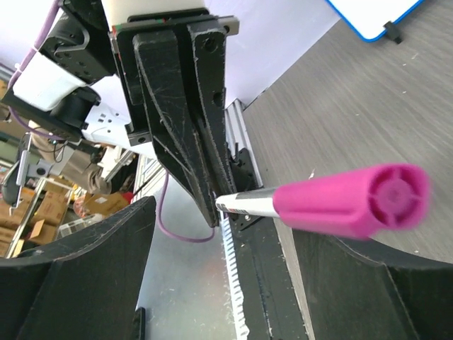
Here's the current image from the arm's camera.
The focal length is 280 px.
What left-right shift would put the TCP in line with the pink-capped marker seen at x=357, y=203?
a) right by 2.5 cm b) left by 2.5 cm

a) right by 2.5 cm

